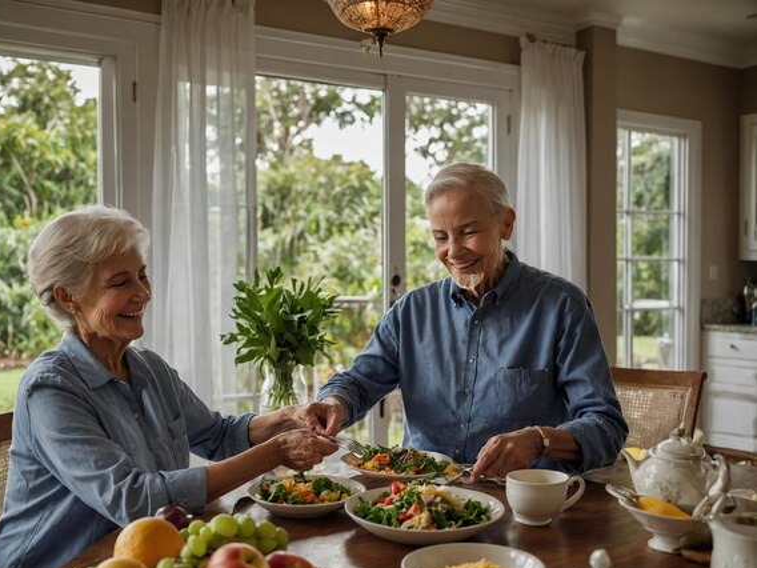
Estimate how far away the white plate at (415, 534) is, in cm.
143.2
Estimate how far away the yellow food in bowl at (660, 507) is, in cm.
141.5
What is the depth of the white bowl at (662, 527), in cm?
139.5
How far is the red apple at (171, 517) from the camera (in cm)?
127.1
